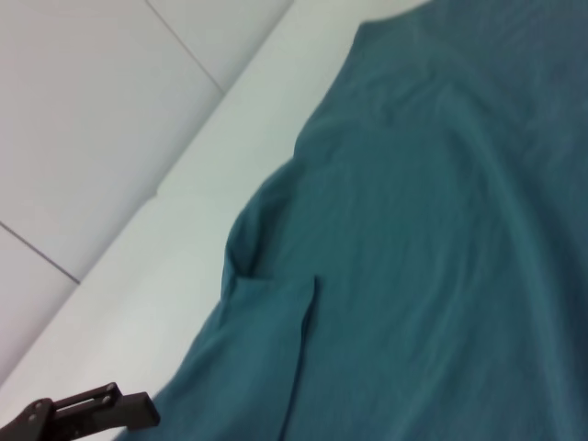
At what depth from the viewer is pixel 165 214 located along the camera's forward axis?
74.5cm

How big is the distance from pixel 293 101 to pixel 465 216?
39.5cm

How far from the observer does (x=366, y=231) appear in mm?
437

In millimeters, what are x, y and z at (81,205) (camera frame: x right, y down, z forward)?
(-308, -25, 794)

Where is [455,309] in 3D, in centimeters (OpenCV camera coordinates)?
(9.3, 5.1, 33.3)

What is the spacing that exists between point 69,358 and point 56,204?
0.236 m

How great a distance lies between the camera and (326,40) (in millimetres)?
794

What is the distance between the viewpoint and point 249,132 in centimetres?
74.9

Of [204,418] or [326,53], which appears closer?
[204,418]

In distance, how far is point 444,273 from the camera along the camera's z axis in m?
0.357

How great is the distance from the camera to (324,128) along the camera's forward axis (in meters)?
0.584

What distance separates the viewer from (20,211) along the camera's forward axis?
2.434 feet

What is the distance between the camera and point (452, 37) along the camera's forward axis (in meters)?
0.554

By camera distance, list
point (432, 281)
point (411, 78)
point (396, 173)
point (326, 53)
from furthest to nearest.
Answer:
point (326, 53)
point (411, 78)
point (396, 173)
point (432, 281)

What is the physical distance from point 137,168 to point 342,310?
0.549 meters

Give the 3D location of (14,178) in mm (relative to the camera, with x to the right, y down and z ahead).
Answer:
(-373, -58, 736)

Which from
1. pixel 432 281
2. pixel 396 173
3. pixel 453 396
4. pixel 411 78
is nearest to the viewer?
pixel 453 396

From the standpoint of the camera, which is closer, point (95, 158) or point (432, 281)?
point (432, 281)

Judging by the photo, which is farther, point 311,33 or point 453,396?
point 311,33

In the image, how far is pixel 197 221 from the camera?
667 millimetres

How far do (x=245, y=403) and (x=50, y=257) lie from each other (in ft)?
1.624

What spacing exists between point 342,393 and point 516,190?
0.171m

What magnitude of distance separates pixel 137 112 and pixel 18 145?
17.5 centimetres
